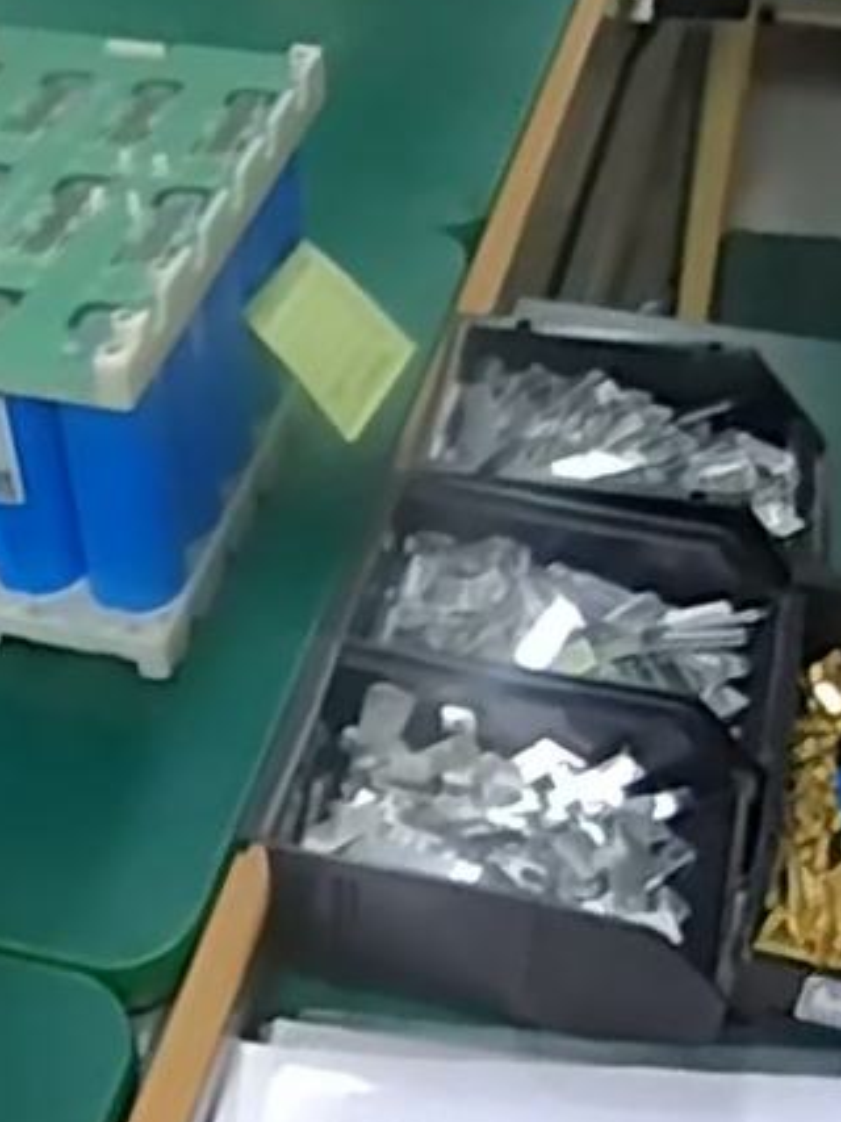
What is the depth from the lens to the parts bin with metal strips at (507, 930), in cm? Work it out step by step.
Opposite edges: (269, 847), (734, 917)
True size parallel to the image plane ≈ 17.2 cm
Size in pixels = √((734 - 269)² + (917 - 847)²) = 470 px
Focal length ≈ 1680 px
Depth = focal length × true size / size in pixels = 1680 × 17.2 / 470 = 61.5 cm
